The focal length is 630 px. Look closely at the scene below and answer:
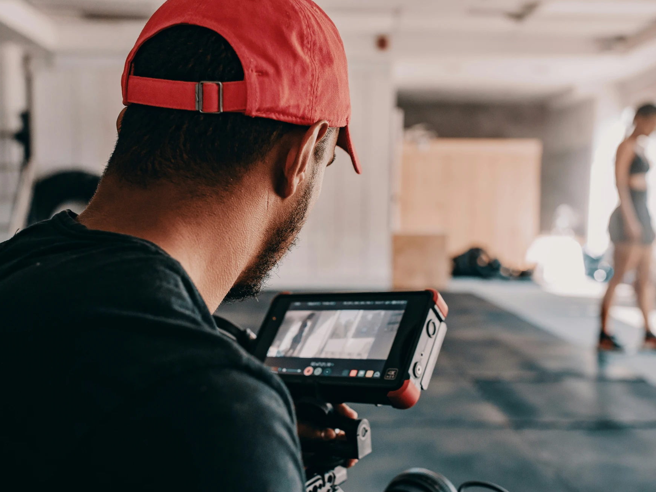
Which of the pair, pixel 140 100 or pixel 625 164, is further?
pixel 625 164

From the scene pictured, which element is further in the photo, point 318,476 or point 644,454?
point 644,454

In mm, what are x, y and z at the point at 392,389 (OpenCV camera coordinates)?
(70, 157, 688)

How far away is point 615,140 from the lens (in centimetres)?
786

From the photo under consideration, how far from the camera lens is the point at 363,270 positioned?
680 cm

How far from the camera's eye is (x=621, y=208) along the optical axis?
357cm

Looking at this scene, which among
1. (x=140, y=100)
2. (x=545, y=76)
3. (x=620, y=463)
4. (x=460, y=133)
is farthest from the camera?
(x=460, y=133)

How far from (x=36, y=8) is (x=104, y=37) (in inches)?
26.1

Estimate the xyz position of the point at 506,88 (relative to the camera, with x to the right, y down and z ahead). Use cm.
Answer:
(243, -215, 865)

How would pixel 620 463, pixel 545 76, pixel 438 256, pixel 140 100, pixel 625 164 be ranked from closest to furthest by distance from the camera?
pixel 140 100, pixel 620 463, pixel 625 164, pixel 438 256, pixel 545 76

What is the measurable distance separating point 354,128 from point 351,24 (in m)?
1.04

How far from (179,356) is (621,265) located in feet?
12.0

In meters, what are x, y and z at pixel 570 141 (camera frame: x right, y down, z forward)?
(3.41, -1.47, 8.89)

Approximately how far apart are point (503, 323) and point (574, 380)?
60.8 inches

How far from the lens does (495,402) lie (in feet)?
8.67

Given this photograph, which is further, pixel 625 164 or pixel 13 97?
pixel 13 97

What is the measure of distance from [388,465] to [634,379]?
158 centimetres

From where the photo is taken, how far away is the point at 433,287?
20.2ft

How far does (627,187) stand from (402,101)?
625 cm

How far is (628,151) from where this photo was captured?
355cm

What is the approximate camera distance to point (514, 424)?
237cm

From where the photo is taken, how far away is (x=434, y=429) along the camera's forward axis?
2.31 meters

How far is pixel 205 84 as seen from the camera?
511mm
